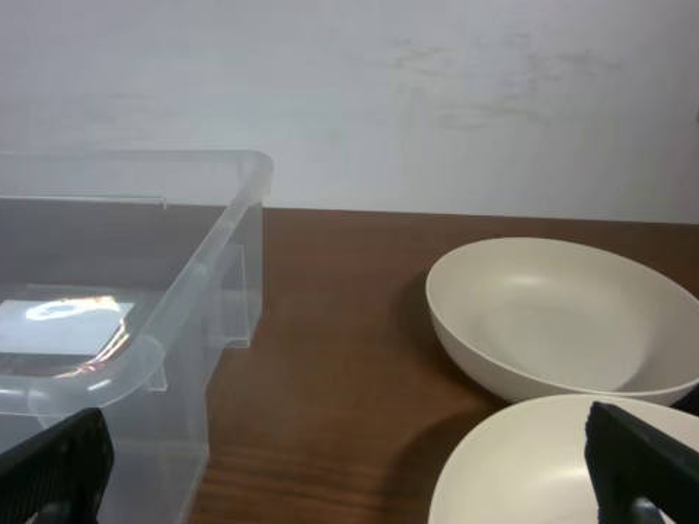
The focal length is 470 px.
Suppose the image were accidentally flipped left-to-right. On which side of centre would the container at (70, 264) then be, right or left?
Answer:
right
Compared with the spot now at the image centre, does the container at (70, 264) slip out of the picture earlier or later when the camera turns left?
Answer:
later
